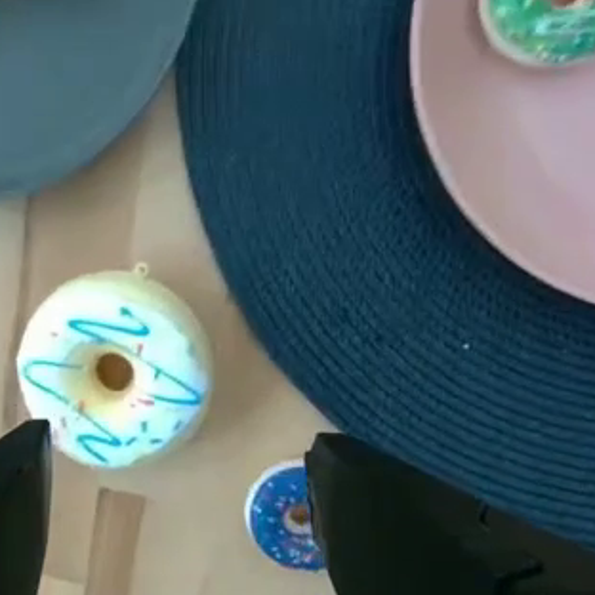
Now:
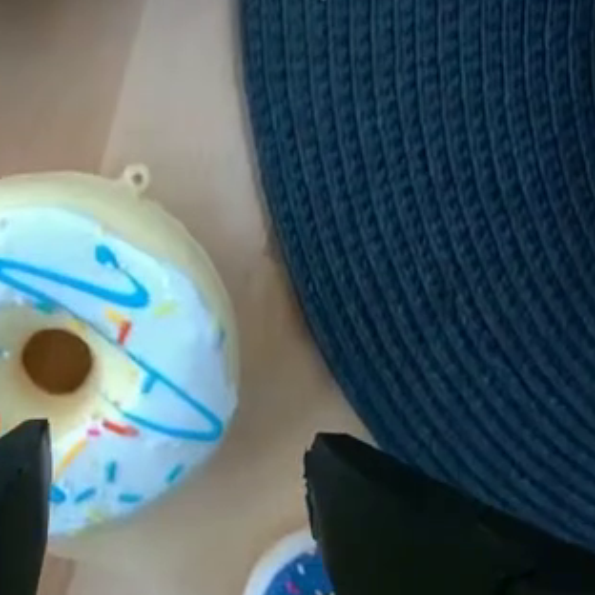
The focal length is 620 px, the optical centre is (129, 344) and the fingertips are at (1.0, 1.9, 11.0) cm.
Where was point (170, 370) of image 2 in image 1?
[166, 367]
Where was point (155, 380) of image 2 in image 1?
[159, 373]
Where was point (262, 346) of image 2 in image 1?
[233, 352]
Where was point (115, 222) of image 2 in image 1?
[129, 294]
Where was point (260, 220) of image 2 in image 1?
[221, 282]
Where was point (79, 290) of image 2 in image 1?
[114, 331]
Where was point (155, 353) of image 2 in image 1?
[157, 359]
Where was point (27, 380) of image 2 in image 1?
[98, 381]
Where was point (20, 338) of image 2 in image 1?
[92, 359]
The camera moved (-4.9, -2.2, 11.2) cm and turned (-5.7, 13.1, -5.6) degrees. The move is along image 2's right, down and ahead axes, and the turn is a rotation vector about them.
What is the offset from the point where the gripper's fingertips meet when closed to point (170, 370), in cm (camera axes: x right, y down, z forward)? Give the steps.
Match in image 1: (166, 367)
Lens distortion: small
Corrected for the turn = (166, 367) rotated by (5.7, -13.1, 5.6) degrees = (24, 302)
Disparity in x = 24 - 170 = -146 px
Pixels from centre = 24 - 129 = -105 px
Depth = (focal length * move right - pixels from centre * move ahead) / disparity = (620 * (-4.9) - (-105) * 11.2) / (-146) = (-3038 - (-1176)) / (-146) = -1862 / (-146) = 12.8 cm
Right of the camera = (x - centre x) * depth / focal length = (170 - 129) * 12.8 / 620 = 0.8 cm
Down from the camera = (y - centre y) * depth / focal length = (370 - 344) * 12.8 / 620 = 0.5 cm
From the fingertips = (right, down, depth) - fingertips = (0.8, 0.5, 12.8) - (1.0, 1.9, 11.0) = (-0.2, -1.4, 1.8) cm
Between the fingers? no
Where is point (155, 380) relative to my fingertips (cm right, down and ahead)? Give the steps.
Match in image 1: (159, 373)
Lens distortion: small
Corrected for the turn = (159, 373) rotated by (5.7, -13.1, 5.6) degrees = (16, 307)
Disparity in x = 16 - 155 = -139 px
Pixels from centre = 16 - 129 = -113 px
Depth = (focal length * move right - pixels from centre * move ahead) / disparity = (620 * (-4.9) - (-113) * 11.2) / (-139) = (-3038 - (-1265.6)) / (-139) = -1772.4 / (-139) = 12.8 cm
Right of the camera = (x - centre x) * depth / focal length = (155 - 129) * 12.8 / 620 = 0.5 cm
Down from the camera = (y - centre y) * depth / focal length = (380 - 344) * 12.8 / 620 = 0.7 cm
From the fingertips = (right, down, depth) - fingertips = (0.5, 0.7, 12.8) - (1.0, 1.9, 11.0) = (-0.5, -1.2, 1.8) cm
Between the fingers? no
